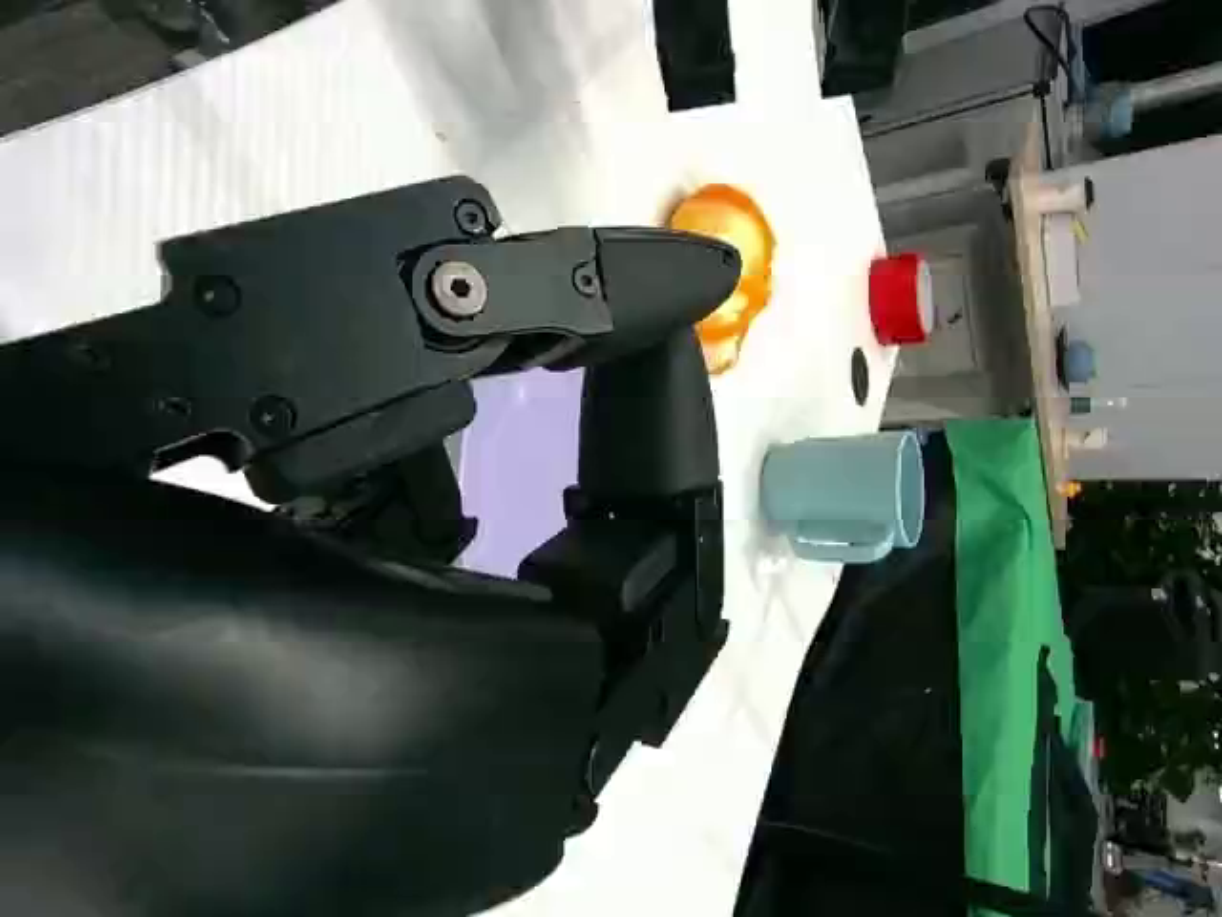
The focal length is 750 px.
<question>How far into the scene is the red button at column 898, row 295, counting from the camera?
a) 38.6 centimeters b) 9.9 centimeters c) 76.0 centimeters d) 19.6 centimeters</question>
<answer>c)</answer>
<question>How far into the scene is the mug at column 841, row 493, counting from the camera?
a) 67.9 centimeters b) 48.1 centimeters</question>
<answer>b)</answer>
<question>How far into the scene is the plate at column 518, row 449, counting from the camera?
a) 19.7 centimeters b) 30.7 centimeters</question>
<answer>b)</answer>
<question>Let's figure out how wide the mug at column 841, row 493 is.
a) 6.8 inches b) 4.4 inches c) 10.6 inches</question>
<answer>b)</answer>
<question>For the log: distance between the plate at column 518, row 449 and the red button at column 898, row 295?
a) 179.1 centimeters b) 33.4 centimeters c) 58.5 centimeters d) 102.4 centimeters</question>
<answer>c)</answer>
